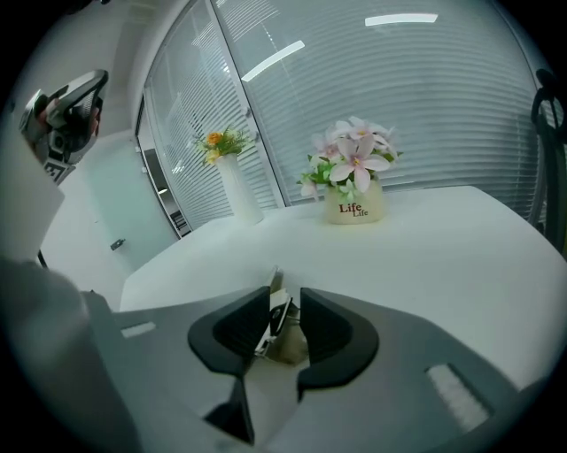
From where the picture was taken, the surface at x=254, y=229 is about 402 mm away.
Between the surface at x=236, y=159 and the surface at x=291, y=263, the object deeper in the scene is the surface at x=236, y=159.
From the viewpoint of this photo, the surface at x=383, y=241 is 180 mm away.
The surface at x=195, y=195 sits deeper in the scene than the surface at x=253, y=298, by 729 mm.
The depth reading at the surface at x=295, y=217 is 386 mm.
